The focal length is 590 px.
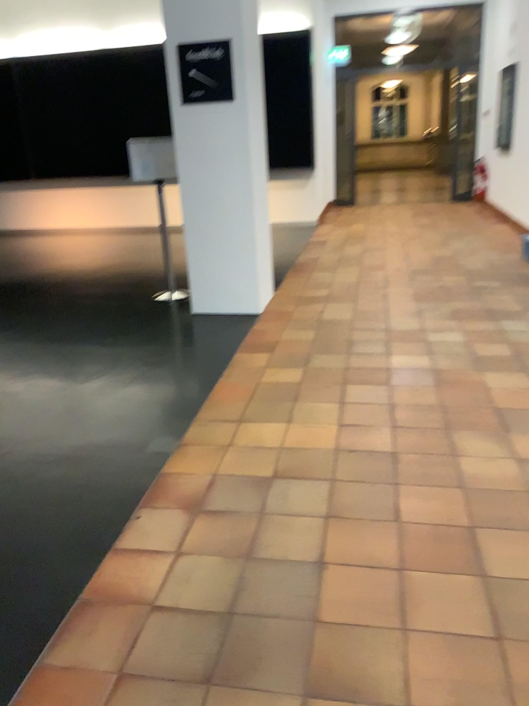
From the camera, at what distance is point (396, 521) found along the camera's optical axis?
6.76ft

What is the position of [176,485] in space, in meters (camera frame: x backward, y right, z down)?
(-2.38, -0.35, 0.57)

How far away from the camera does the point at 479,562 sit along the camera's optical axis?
184cm

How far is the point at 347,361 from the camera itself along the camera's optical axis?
11.5 feet

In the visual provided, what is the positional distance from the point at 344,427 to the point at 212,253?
235 cm

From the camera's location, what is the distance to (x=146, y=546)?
2020mm

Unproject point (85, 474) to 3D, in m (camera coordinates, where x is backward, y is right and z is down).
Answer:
(-2.49, -0.76, 0.55)

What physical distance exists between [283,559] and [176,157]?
133 inches

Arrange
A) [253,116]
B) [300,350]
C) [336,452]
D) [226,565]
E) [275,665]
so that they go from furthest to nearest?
[253,116], [300,350], [336,452], [226,565], [275,665]

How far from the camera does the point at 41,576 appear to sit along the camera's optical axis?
191cm

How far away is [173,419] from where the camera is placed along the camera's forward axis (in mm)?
2947

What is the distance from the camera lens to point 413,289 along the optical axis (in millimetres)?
4863

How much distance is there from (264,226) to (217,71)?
115 centimetres

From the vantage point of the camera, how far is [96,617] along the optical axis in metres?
1.73

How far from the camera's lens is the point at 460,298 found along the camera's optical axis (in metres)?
4.59

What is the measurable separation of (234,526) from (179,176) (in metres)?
3.13

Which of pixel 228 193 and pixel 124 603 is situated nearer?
pixel 124 603

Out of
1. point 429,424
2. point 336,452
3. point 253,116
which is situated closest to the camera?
point 336,452

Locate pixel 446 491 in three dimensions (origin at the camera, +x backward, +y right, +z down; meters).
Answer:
(-2.21, 0.69, 0.55)

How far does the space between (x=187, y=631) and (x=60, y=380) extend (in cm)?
219

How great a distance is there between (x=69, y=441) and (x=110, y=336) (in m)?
1.57

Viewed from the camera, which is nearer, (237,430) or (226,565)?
(226,565)

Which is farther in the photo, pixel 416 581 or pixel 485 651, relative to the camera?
pixel 416 581
